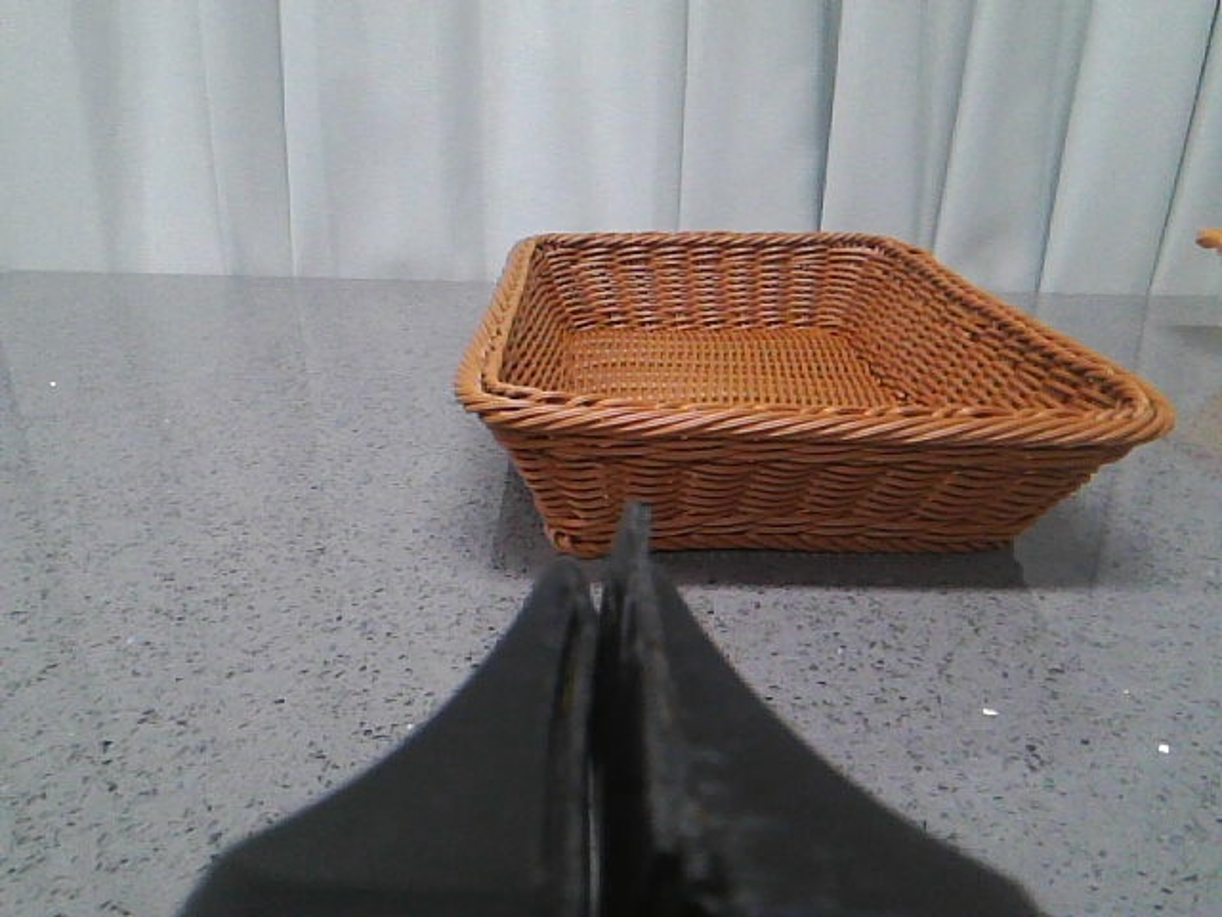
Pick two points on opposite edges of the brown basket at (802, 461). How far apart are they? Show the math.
Physical size ≈ 23.8 cm
Edge pixels: (457, 397), (1152, 387)
Size in pixels = sqrt((1152 - 457)^2 + (397 - 387)^2) = 695 px
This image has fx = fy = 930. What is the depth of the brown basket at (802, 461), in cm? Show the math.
Depth = focal length * physical size / size in pixels = 930 * 23.8 / 695 = 31.8 cm
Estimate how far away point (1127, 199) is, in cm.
76.5
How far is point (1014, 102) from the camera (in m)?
0.743
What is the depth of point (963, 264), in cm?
78.7
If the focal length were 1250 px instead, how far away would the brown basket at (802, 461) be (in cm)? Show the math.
Depth = focal length * physical size / size in pixels = 1250 * 23.8 / 695 = 42.8 cm
